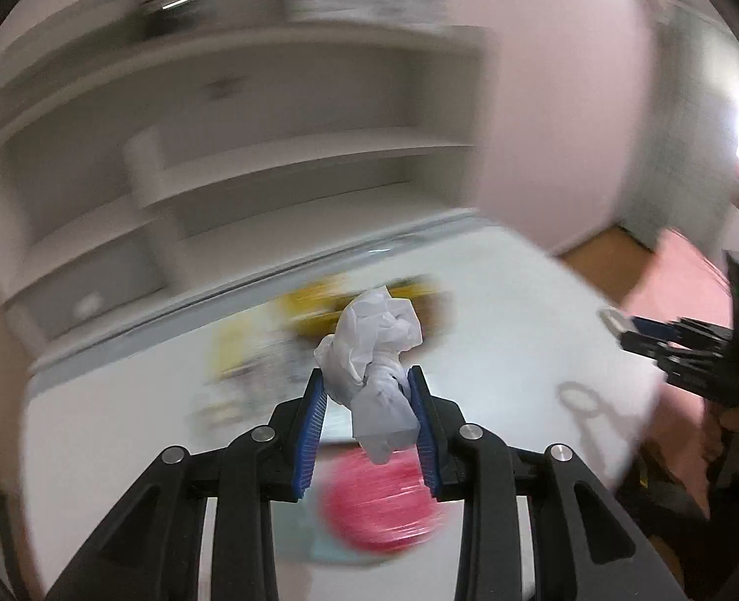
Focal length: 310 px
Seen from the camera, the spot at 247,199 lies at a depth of 44.5 centimeters.
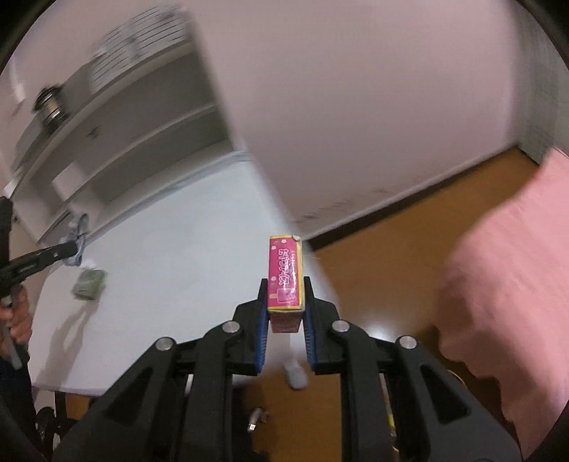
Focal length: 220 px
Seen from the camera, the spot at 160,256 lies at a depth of 25.9 centimeters.
